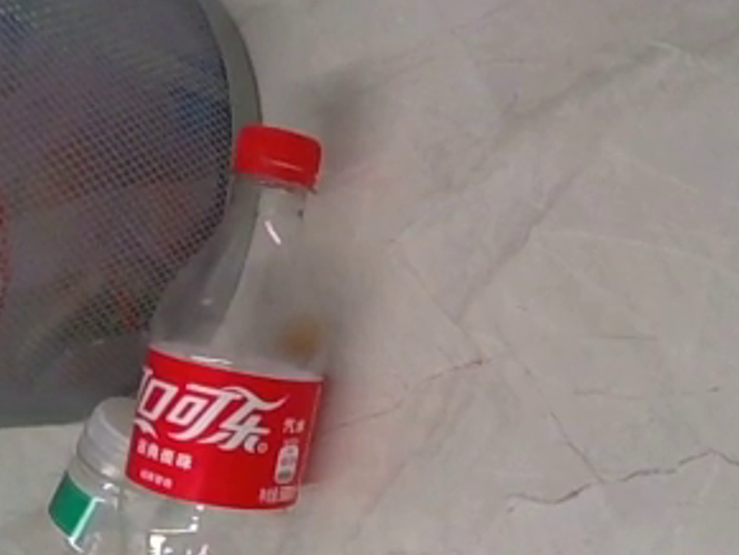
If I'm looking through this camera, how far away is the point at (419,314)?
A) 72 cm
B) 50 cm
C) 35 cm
C)
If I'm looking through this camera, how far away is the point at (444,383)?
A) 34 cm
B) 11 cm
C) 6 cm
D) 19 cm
A)
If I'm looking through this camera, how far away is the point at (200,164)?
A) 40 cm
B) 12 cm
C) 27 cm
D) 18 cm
A)
